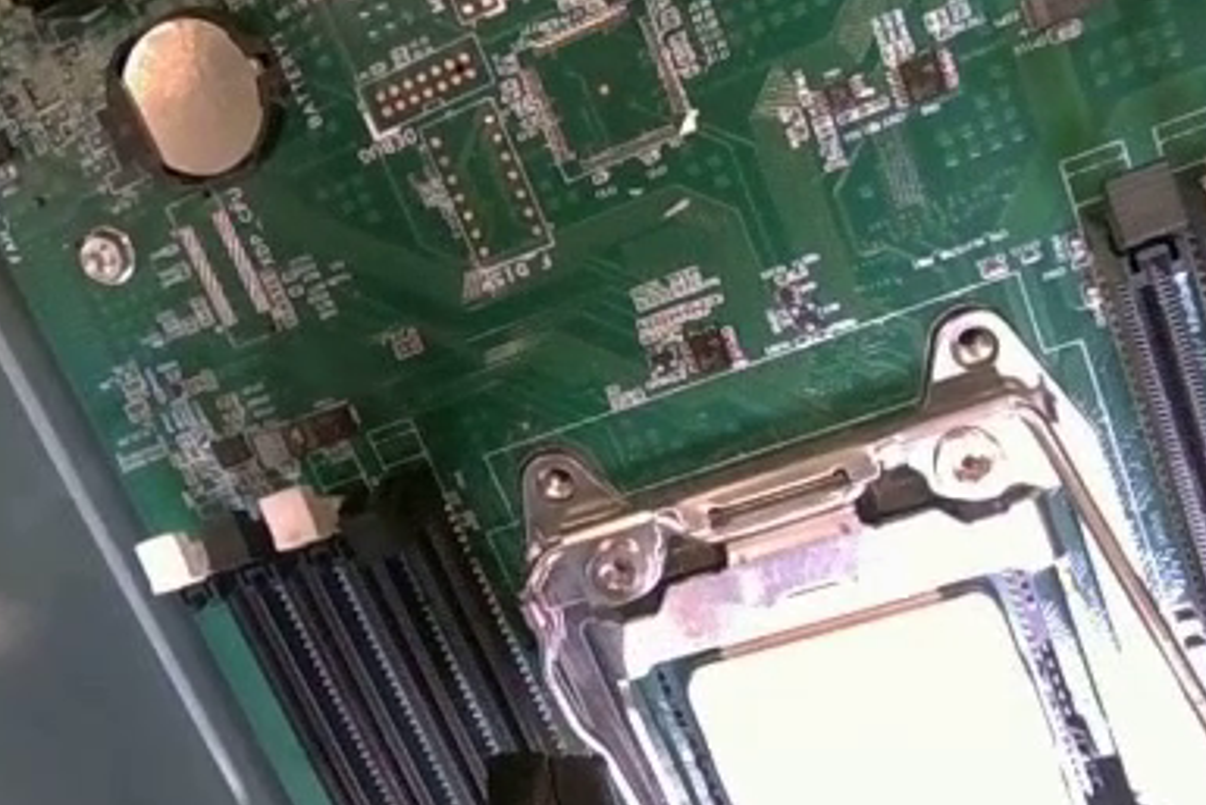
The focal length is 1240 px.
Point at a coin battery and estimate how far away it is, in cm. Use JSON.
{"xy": [198, 95], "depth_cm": 15.8}
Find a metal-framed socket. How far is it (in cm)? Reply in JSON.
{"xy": [559, 562], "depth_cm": 17.0}
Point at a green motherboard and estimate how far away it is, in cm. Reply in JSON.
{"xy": [490, 117], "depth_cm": 15.5}
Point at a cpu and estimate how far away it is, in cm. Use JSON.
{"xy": [881, 731], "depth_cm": 16.2}
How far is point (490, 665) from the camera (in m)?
0.180
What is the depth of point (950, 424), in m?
0.149
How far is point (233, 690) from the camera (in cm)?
19.3
